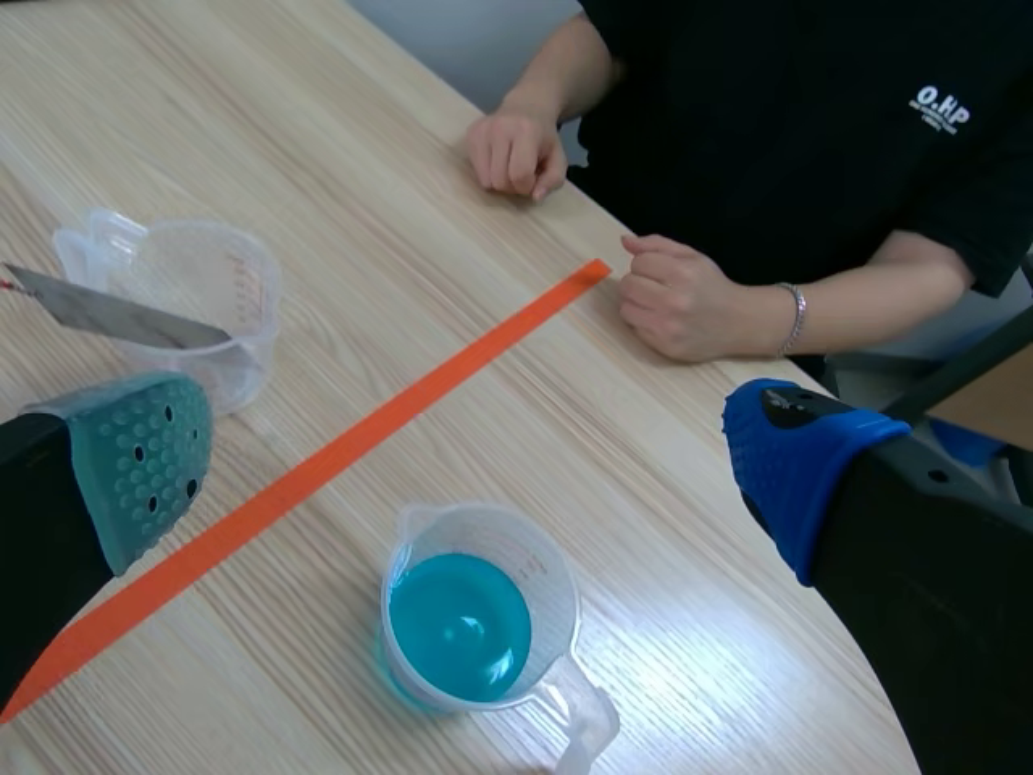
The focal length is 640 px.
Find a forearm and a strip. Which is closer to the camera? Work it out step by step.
Forearm: pixel (572, 73), depth ≈ 63.7 cm
Strip: pixel (87, 636), depth ≈ 30.3 cm
Compare the depths: 30.3 < 63.7
Answer: strip
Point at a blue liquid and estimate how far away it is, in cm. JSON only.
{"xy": [460, 617], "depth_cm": 34.3}
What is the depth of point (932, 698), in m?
0.07
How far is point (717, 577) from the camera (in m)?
0.43
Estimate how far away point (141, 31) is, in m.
0.56
